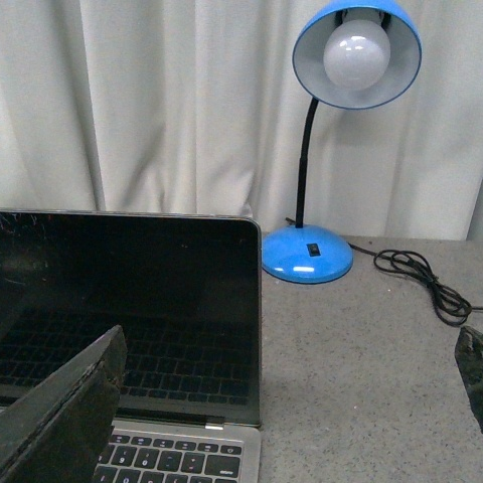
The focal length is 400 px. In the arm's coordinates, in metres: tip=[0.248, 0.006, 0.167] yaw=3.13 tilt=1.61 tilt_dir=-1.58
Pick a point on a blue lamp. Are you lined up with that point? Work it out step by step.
Blue lamp: at (357, 50)
Spot straight below the gripper: below the picture
Error right in the picture ≈ 0.086 m
Error up in the picture ≈ 0.314 m
Picture right, in the arm's axes = (cos(yaw), sin(yaw)) = (cos(3.13), sin(3.13)) = (-1.000, 0.012)
Picture up, in the arm's axes = (-sin(yaw), cos(yaw)) = (-0.012, -1.000)
Move = error right × picture right + error up × picture up = 0.086 × (-1.000, 0.012) + 0.314 × (-0.012, -1.000) = (-0.090, -0.313) m
Goal = tip + move = (0.248, 0.006) + (-0.090, -0.313) = (0.158, -0.307) m
Length of the move = √((-0.090)² + (-0.313)²) = 0.326 m
Lined up (within 0.02 m)? 0.326 ≥ 0.02, so no
